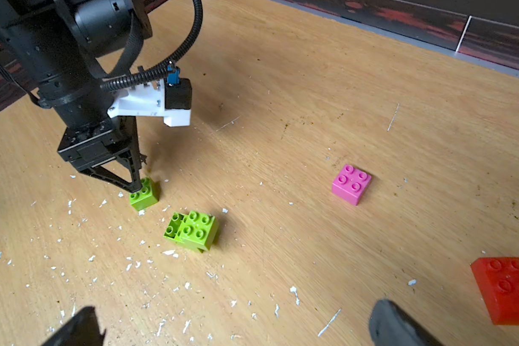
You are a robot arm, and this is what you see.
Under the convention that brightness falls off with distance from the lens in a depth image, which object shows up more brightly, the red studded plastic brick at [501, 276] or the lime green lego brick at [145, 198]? the red studded plastic brick
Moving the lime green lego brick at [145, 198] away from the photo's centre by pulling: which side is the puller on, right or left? left
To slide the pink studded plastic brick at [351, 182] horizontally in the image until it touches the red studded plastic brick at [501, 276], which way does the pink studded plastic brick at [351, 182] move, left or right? right
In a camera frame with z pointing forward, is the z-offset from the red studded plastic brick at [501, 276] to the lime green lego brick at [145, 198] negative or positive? positive
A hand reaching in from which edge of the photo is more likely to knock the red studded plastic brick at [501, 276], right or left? right
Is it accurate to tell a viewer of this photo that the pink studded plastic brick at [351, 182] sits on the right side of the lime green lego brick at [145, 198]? yes
